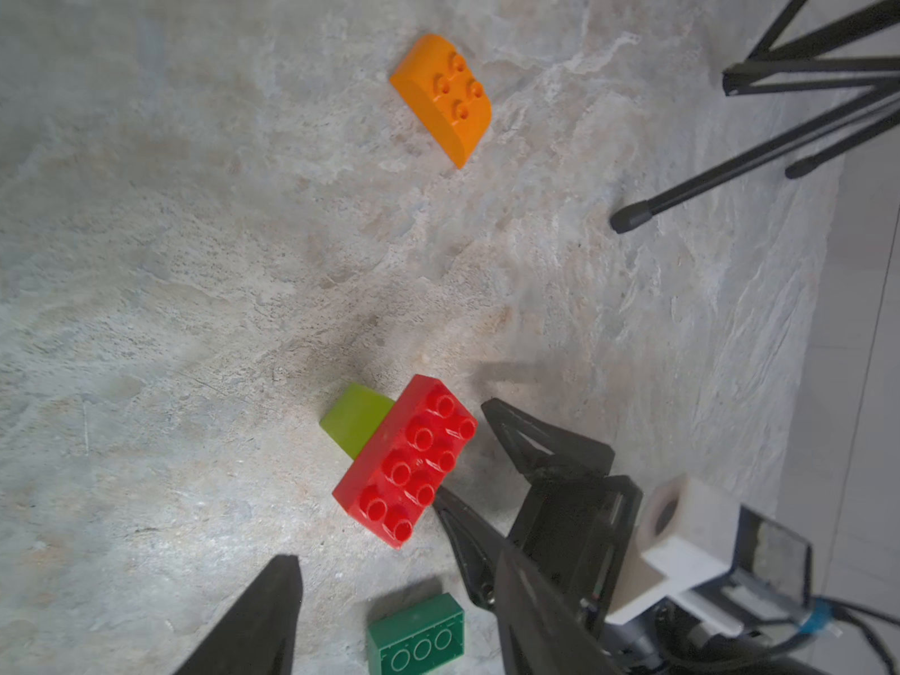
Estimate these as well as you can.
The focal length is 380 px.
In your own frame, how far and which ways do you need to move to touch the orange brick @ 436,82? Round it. Right 2 centimetres, then up 12 centimetres, then forward 18 centimetres.
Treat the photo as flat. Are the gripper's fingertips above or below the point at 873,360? The gripper's fingertips appear below the point at 873,360 in the photo.
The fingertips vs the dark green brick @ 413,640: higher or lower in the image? In the image, the fingertips appear higher than the dark green brick @ 413,640.
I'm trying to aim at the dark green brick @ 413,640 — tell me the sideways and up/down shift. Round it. Right 1 centimetre, then down 17 centimetres.
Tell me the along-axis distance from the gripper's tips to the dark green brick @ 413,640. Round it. 7 centimetres.
